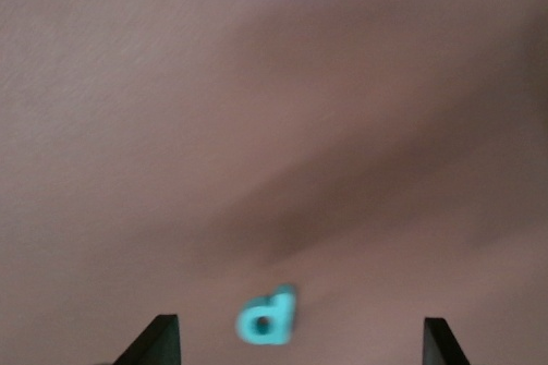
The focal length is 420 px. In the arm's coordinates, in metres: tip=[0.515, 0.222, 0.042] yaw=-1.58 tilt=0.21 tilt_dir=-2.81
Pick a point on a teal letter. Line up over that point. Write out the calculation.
Teal letter: at (266, 318)
Spot straight below the gripper: (303, 264)
Offset right in the picture ~ -0.020 m
Offset up in the picture ~ -0.030 m
Picture right, in the arm's axes = (cos(yaw), sin(yaw)) = (cos(-1.58), sin(-1.58)) = (-0.009, -1.000)
Picture up, in the arm's axes = (-sin(yaw), cos(yaw)) = (1.000, -0.009)
Move = offset right * picture right + offset up * picture up = -0.020 * (-0.009, -1.000) + (-0.030) * (1.000, -0.009) = (-0.030, 0.020) m
Target = tip + move = (0.515, 0.222) + (-0.030, 0.020) = (0.485, 0.242) m
Length of the move = sqrt((-0.030)**2 + 0.020**2) = 0.036 m
Lined up to begin with (within 0.02 m)? 0.036 >= 0.02, so no
